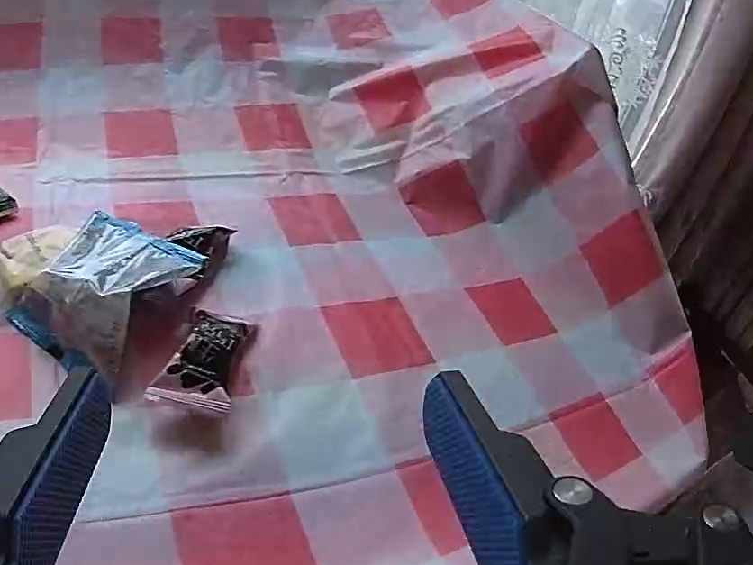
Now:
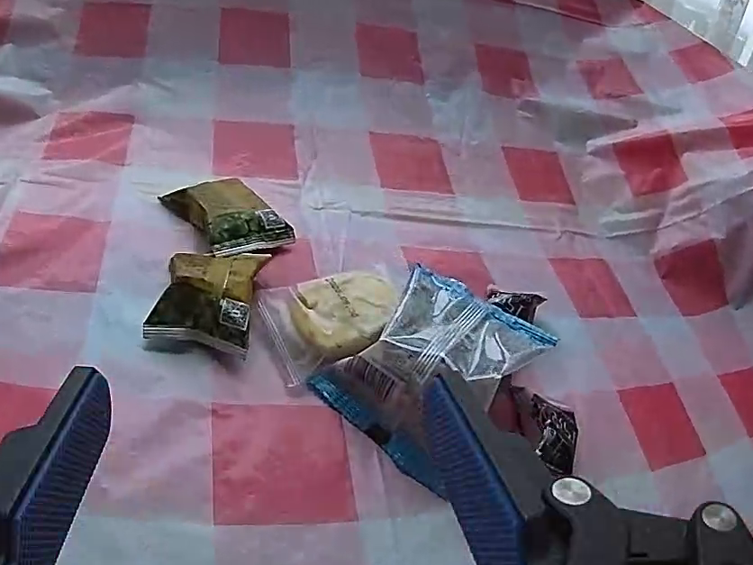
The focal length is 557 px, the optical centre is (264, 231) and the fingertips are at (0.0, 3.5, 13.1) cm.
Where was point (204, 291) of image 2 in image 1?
out of view
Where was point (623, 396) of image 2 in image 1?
[327, 312]
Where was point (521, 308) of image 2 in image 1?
[202, 240]
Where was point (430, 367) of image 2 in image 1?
[75, 288]
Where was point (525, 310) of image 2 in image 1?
[208, 241]
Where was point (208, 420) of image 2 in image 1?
out of view
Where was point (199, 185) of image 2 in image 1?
out of view
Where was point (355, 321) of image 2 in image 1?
[42, 264]
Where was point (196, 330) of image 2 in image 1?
out of view
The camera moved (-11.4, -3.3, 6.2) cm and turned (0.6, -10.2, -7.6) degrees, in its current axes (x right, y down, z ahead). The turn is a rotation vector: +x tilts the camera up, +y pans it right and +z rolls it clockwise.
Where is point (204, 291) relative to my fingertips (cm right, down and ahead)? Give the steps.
Match in image 1: out of view, so can't triangulate
Depth ~ 24.2 cm
Right of the camera = (x - centre x) * depth / focal length = (204 - 264) * 24.2 / 557 = -2.6 cm
Down from the camera = (y - centre y) * depth / focal length = (291 - 231) * 24.2 / 557 = 2.6 cm
Offset = (right, down, depth) - fingertips = (-2.6, 2.6, 24.2) - (0.0, 3.5, 13.1) = (-2.6, -0.9, 11.1) cm
Between the fingers? no
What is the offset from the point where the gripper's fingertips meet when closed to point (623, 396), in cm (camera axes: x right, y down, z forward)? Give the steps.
Match in image 1: (327, 312)
Lens distortion: too large to triangulate
Depth ~ 25.8 cm
Right of the camera ~ 20.4 cm
Down from the camera ~ 9.4 cm
Offset = (right, down, depth) - fingertips = (20.4, 9.4, 25.8) - (0.0, 3.5, 13.1) = (20.4, 5.9, 12.7) cm
Between the fingers? no
